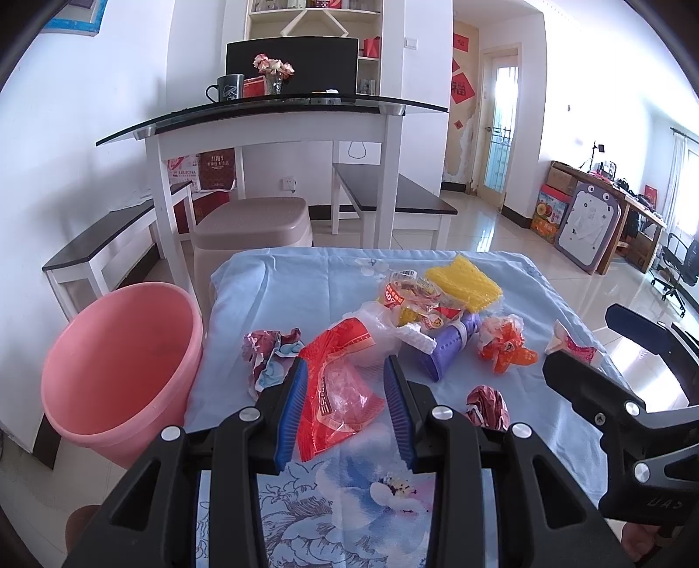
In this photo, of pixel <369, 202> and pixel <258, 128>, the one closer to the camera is pixel <258, 128>.
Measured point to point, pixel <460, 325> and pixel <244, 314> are 237 mm apart.
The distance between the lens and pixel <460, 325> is 252 mm.
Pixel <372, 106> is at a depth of 489 mm.
